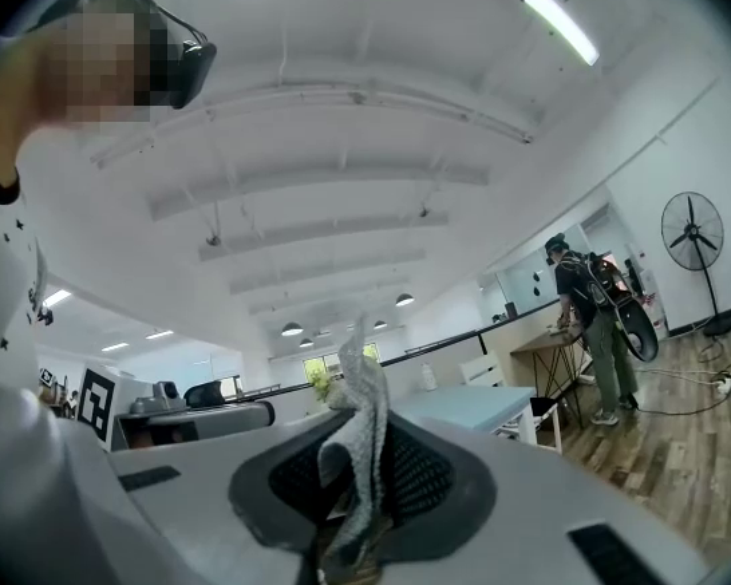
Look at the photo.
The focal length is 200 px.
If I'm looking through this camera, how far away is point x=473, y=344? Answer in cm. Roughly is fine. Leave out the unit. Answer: 149
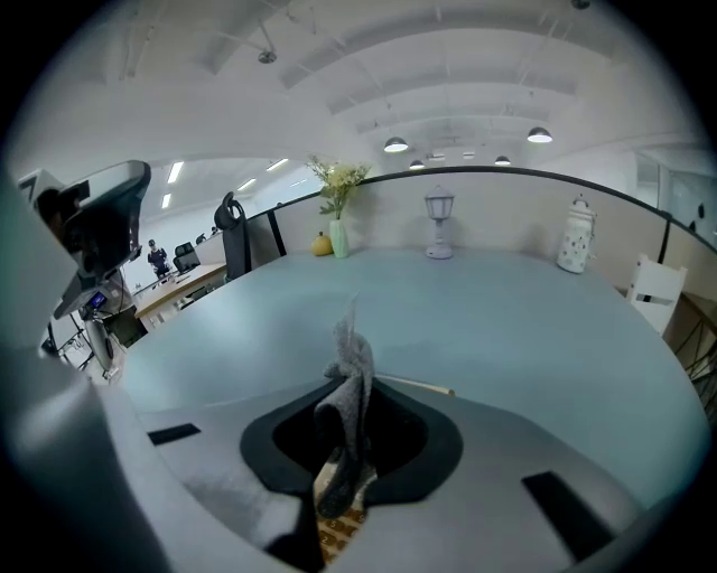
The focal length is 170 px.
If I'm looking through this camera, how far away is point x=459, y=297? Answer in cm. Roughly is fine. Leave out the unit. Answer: 26
